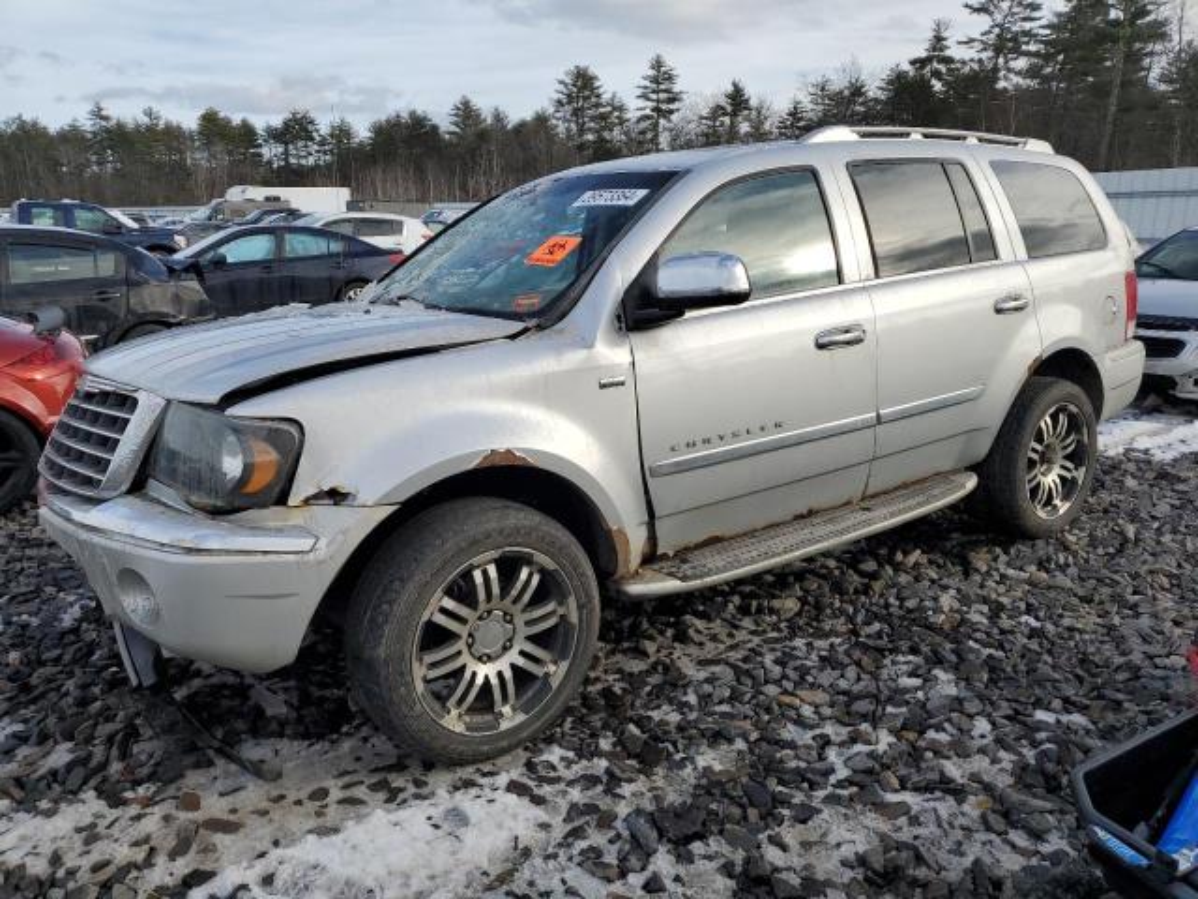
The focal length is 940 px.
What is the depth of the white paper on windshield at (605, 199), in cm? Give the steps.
Opposite edges: (570, 205), (650, 191)
Actual size ~ 29.6 cm
Size in pixels = sqrt((650 - 570)**2 + (205 - 191)**2) = 81 px
Depth = focal length * actual size / size in pixels = 940 * 29.6 / 81 = 343.5 cm
